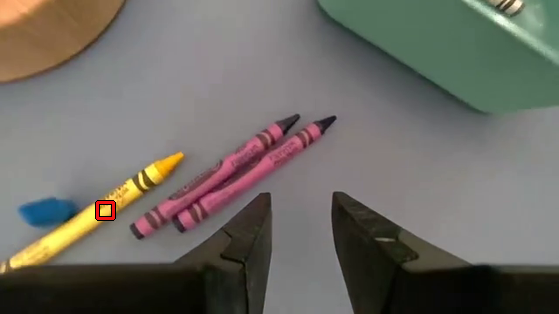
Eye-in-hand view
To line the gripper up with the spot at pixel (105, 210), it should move 85 mm left and 9 mm down.
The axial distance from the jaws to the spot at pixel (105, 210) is 9 mm.
